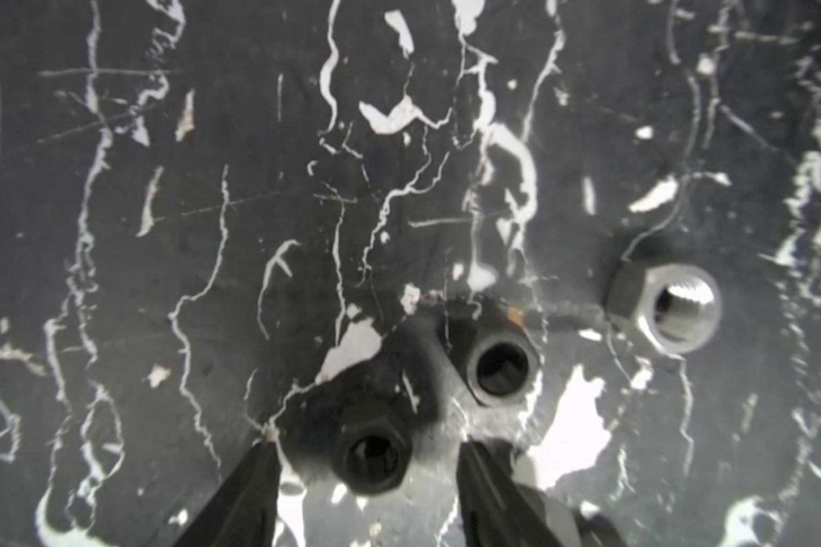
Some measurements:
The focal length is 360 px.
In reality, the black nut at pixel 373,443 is 0.020 m wide.
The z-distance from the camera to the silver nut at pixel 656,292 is 0.095 m.
